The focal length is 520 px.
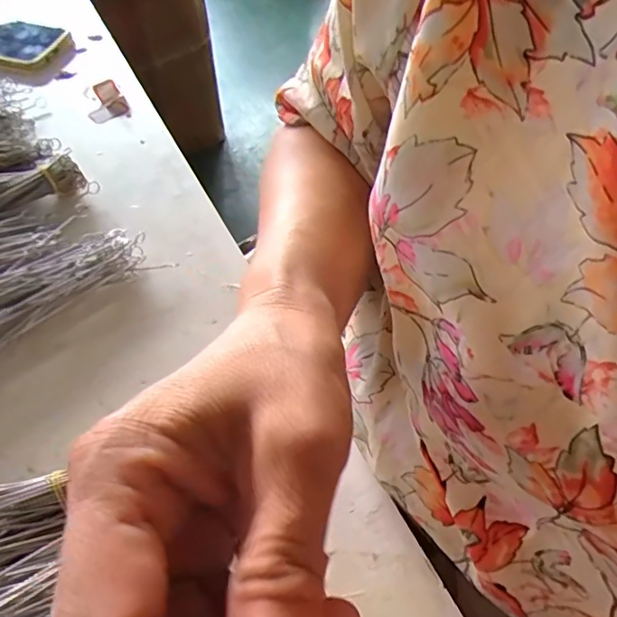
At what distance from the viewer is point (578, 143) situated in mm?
147

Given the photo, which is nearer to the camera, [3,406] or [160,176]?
[3,406]

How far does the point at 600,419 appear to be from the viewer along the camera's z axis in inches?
6.31

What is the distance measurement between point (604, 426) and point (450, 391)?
5.2cm

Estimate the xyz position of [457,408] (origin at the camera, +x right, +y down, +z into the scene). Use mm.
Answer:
(56, 37, 194)

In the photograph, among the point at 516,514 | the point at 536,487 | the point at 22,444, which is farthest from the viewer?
the point at 22,444

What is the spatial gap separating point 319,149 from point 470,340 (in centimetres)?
14.2

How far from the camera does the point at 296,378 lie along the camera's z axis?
132 mm

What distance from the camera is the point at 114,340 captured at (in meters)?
0.355

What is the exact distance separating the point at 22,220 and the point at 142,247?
0.091 metres

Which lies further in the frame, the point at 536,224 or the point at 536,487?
the point at 536,487

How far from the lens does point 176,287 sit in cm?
38.4

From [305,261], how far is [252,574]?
0.376 ft

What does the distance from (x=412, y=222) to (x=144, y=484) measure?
12.1 centimetres

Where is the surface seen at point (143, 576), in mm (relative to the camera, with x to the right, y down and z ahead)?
(-32, 52, 99)

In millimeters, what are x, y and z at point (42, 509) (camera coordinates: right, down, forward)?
(-133, 101, 258)

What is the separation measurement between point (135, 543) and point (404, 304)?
13.7 centimetres

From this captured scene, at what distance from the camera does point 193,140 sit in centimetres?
148.9

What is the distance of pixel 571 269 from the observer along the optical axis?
6.09 inches

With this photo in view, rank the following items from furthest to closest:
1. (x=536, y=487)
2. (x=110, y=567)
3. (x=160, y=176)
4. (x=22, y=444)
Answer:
(x=160, y=176), (x=22, y=444), (x=536, y=487), (x=110, y=567)

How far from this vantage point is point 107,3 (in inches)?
47.31

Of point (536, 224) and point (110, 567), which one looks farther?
point (536, 224)

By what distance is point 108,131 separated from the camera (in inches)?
19.25
